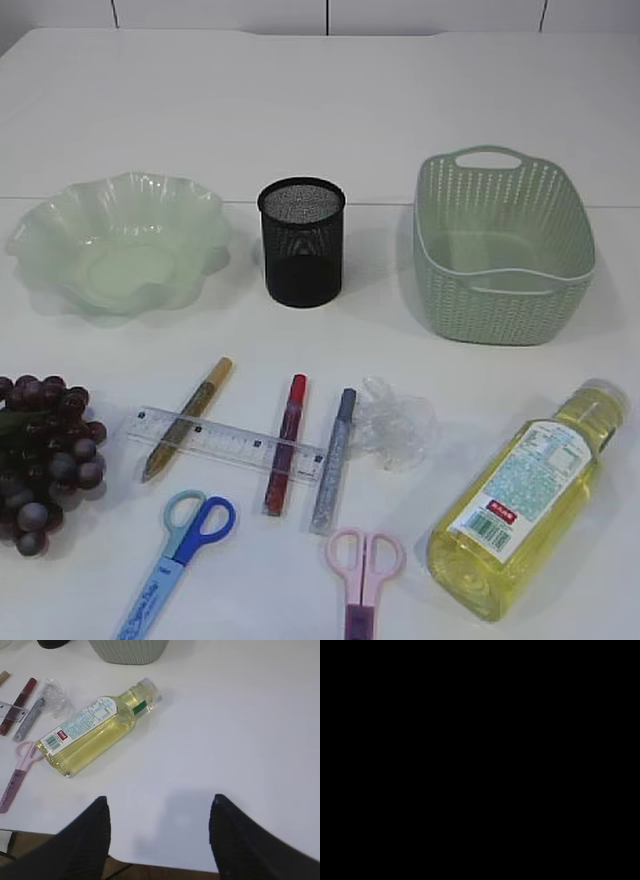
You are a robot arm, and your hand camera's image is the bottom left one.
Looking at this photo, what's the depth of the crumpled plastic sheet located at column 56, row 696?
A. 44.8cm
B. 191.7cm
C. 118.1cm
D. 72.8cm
A
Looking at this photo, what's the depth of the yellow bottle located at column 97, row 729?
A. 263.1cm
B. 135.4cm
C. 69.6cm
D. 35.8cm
D
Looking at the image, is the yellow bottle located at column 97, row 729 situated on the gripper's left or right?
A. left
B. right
A
